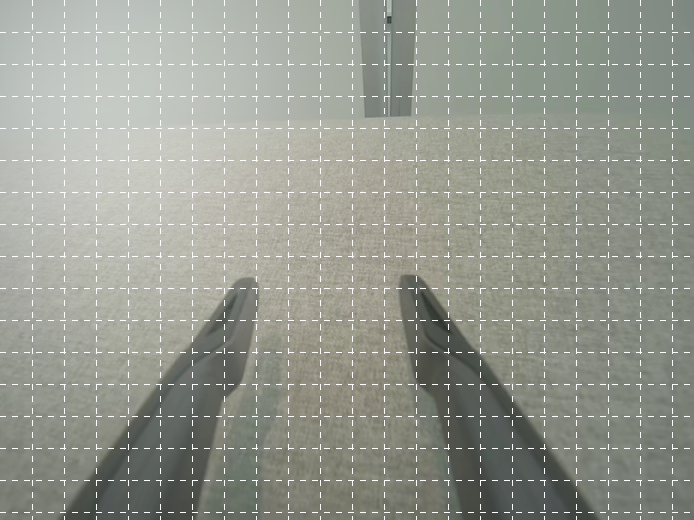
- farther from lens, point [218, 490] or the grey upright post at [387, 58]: the grey upright post at [387, 58]
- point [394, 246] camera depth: 15.0 cm
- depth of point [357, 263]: 14.3 cm
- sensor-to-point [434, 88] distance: 53.8 cm
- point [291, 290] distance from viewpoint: 13.4 cm
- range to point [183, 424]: 6.1 cm
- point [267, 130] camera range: 26.6 cm
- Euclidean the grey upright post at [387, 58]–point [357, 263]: 48.3 cm
